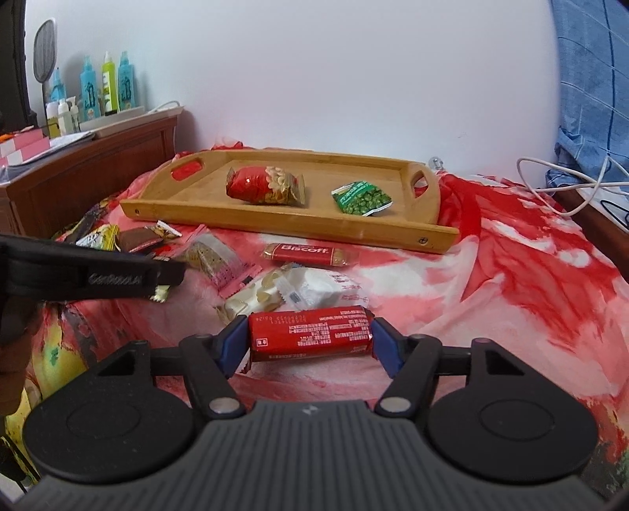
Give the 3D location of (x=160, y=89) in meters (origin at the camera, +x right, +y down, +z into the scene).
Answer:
(-0.430, -0.459, 0.653)

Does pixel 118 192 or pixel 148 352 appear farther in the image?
pixel 118 192

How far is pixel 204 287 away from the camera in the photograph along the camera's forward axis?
203mm

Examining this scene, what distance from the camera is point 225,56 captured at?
1.902 ft

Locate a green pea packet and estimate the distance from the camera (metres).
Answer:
[361, 199], 0.285 metres

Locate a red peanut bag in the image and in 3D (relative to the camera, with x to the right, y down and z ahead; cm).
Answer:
(265, 184), at (-4.8, -7.0, 29.7)

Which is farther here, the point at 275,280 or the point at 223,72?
the point at 223,72

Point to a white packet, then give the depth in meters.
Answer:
[315, 287], 0.179 meters

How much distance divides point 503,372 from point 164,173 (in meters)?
0.415

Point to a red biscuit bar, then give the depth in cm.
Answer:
(310, 332), 13.4 cm

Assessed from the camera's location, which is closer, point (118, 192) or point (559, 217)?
point (559, 217)

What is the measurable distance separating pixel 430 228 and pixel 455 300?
0.072m

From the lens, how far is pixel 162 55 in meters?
0.597

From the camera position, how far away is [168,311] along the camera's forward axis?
0.597 feet

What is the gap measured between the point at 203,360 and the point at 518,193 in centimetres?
60.8

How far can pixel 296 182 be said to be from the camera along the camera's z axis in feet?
1.054

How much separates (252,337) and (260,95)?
2.128ft

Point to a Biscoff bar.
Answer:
(306, 253)

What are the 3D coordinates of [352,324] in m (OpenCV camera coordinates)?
(0.020, 0.035, 0.140)

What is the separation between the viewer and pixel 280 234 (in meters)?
0.276

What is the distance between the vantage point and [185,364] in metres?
0.074

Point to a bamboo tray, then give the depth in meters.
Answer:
(275, 226), 0.270 meters

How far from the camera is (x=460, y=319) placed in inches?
6.80
